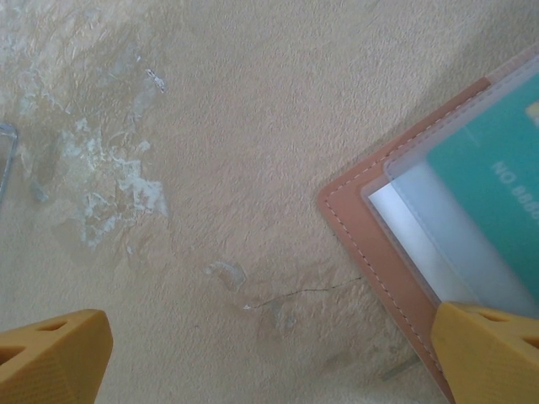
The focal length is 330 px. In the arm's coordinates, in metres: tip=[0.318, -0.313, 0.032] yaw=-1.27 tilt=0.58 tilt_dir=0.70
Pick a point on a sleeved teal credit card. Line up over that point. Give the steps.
Sleeved teal credit card: at (493, 169)
Where the gripper would land: (280, 306)
Gap right in the image ≈ 0.059 m
Gap up in the image ≈ 0.041 m
Image right, in the arm's axes = (cos(yaw), sin(yaw)) = (cos(-1.27), sin(-1.27)) = (0.296, -0.955)
Image up, in the arm's axes = (-sin(yaw), cos(yaw)) = (0.955, 0.296)
Move = gap right * image right + gap up * image up = 0.059 * (0.296, -0.955) + 0.041 * (0.955, 0.296) = (0.057, -0.044) m
Goal = tip + move = (0.318, -0.313) + (0.057, -0.044) = (0.375, -0.357) m
Length of the move = sqrt(0.057^2 + (-0.044)^2) = 0.072 m
Lined up already (within 0.02 m)? 0.072 >= 0.02, so no
